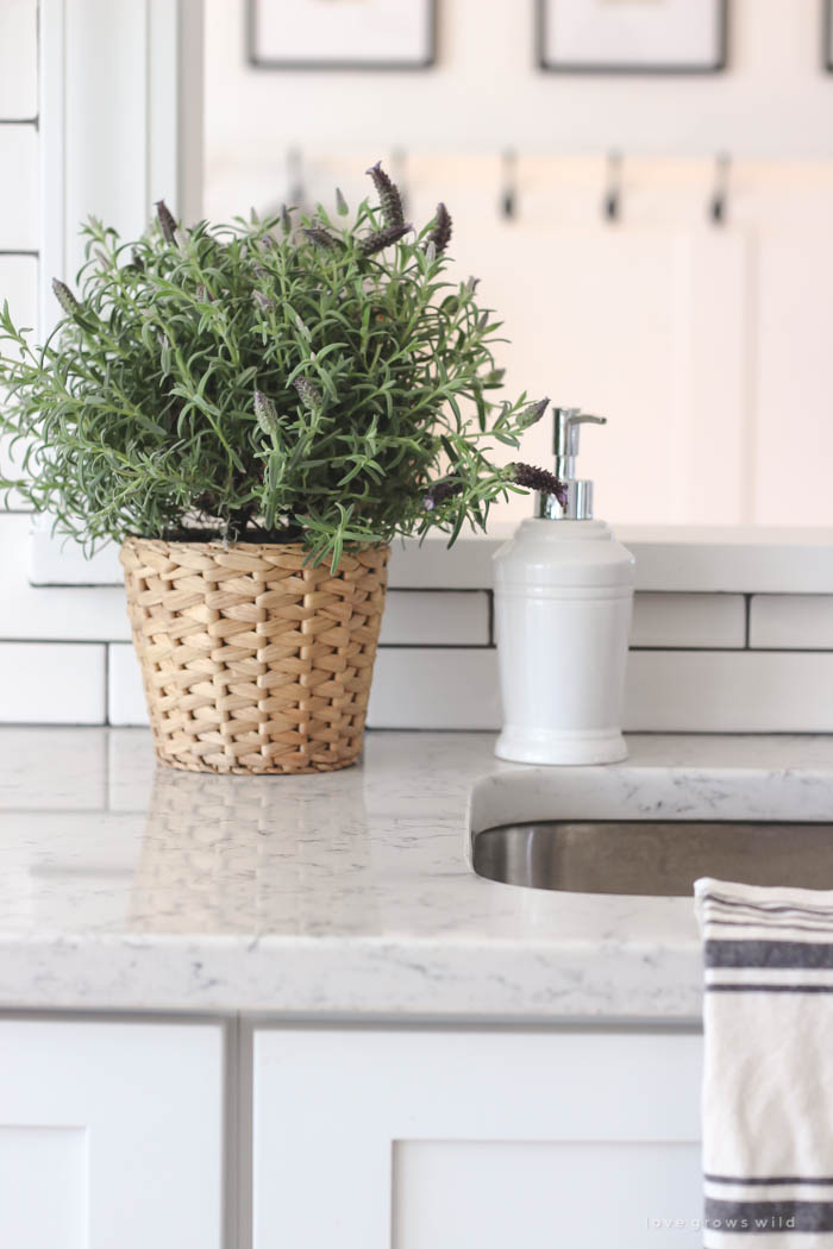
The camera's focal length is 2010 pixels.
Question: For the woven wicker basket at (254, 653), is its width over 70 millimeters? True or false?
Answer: True.

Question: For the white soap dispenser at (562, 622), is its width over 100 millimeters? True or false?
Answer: False.

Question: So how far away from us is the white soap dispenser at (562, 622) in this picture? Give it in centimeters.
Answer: Its depth is about 110.0 centimeters.

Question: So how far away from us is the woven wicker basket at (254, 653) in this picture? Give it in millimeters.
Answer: Looks like 1058 millimeters.

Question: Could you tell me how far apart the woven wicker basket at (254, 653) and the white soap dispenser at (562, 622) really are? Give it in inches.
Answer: They're about 6.7 inches apart.

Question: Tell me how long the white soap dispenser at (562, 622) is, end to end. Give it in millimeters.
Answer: Around 196 millimeters long.

